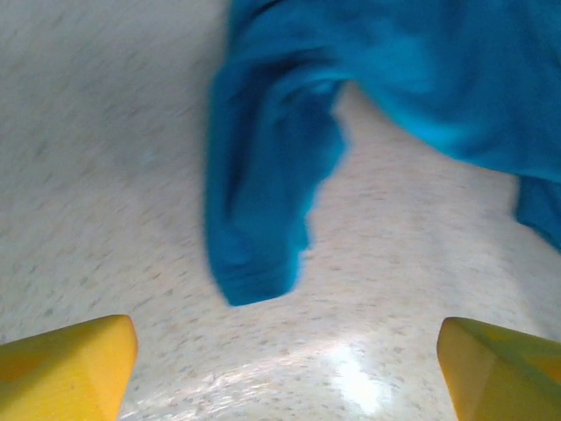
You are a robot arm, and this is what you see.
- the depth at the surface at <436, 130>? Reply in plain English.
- About 27.8 cm.
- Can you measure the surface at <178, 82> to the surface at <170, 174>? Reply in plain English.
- I get 6.5 cm.
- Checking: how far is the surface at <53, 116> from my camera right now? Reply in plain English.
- About 21.7 cm.
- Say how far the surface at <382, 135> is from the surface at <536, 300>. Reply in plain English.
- The distance is about 22.2 cm.
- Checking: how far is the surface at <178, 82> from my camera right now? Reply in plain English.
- Its depth is about 24.0 cm.
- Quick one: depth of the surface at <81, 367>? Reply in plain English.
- 7.1 cm, roughly.
